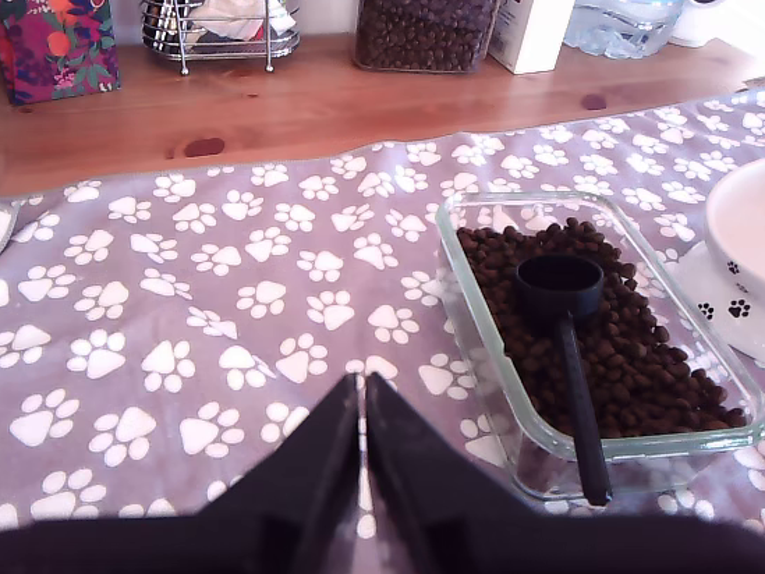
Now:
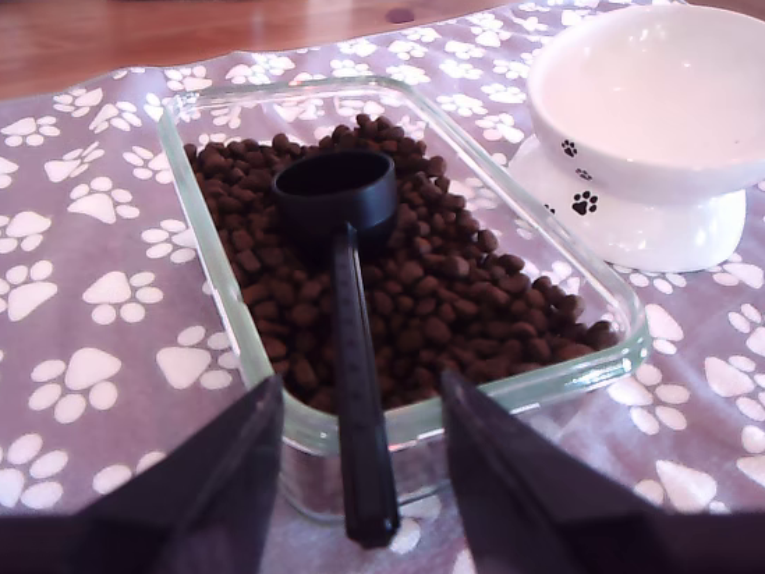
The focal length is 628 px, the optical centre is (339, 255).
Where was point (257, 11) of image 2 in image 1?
[471, 89]
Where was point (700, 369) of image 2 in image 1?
out of view
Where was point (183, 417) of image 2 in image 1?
[438, 413]
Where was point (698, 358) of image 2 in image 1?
out of view
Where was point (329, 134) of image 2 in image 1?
[544, 229]
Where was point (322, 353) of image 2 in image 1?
[543, 393]
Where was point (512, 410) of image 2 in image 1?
[671, 452]
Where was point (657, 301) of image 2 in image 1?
out of view
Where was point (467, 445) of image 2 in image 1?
on the gripper
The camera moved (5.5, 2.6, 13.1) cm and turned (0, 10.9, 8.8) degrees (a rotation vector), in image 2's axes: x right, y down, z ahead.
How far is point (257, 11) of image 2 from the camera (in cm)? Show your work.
Match in image 1: (471, 89)
Lens distortion: small
With the camera's turn undone = (471, 89) rotated by (0, -10.9, -8.8) degrees = (324, 83)
Disparity in y = 83 - 11 = 72 px
Pixels from centre = 83 - 255 = -172 px
Depth = (focal length * move down - pixels from centre * move ahead) / disparity = (628 * 2.6 - (-172) * 13.1) / 72 = (1632.8 - (-2253.2)) / 72 = 3886 / 72 = 54.0 cm
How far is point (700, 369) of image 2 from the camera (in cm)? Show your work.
Match in image 1: out of view, so can't triangulate
Depth ≈ 25.4 cm
